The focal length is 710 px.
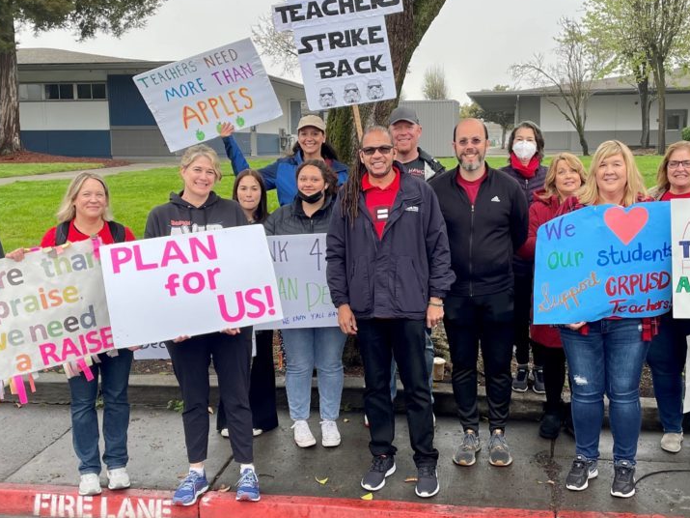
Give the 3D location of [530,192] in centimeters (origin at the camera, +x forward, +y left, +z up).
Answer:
(535, -142, 51)

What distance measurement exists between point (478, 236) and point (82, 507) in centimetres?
295

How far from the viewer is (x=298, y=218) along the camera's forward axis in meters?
5.15

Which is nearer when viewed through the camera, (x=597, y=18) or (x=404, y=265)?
(x=404, y=265)

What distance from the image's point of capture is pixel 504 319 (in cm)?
444

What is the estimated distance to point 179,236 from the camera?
4.33m

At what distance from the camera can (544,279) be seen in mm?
4297

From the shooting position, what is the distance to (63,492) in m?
4.58

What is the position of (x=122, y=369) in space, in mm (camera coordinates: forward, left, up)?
(4526, 1387, -686)

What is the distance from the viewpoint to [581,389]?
4.24 meters

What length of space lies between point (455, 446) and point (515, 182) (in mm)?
1949

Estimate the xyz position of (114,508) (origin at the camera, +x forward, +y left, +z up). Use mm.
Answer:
(4426, 1391, -1507)

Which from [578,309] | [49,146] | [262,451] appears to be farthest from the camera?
[49,146]

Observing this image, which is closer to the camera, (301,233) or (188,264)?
(188,264)

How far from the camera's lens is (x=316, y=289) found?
5111mm

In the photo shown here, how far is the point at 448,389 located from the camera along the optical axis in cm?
562

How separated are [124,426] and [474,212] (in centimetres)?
258

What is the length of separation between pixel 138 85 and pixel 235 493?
3297 mm

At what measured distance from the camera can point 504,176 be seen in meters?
4.48

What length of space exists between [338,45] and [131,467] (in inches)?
134

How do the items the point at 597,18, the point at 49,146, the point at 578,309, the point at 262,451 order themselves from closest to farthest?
the point at 578,309
the point at 262,451
the point at 597,18
the point at 49,146

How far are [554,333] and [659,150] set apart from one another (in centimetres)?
3009
